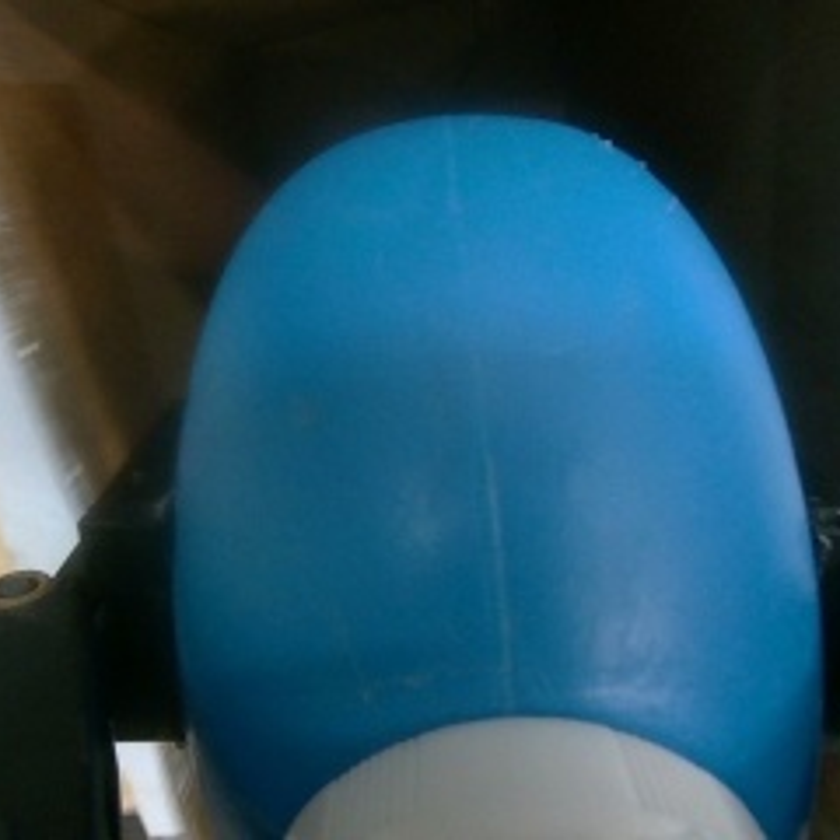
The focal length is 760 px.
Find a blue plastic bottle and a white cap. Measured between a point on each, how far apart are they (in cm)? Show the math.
Blue plastic bottle: pixel (491, 533), depth ≈ 6.4 cm
White cap: pixel (512, 778), depth ≈ 5.5 cm
Gap in the image plane ≈ 1.6 cm
Depth gap = 6.4 − 5.5 = 0.9 cm
Distance = √(gap in the image plane² + depth gap²) = √(1.6² + 0.9²) = 1.8 cm
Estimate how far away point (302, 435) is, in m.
0.069
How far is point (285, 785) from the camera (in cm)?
6.4
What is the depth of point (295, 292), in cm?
7.5
